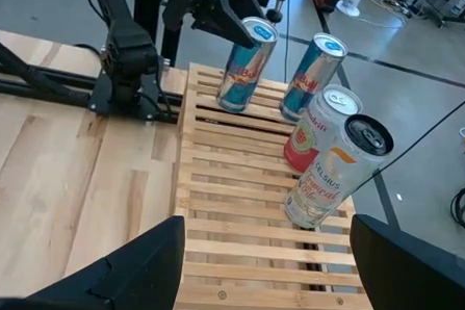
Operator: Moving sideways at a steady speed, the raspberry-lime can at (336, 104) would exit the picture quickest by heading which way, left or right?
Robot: right
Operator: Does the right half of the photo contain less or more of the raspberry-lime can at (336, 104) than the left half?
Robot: more
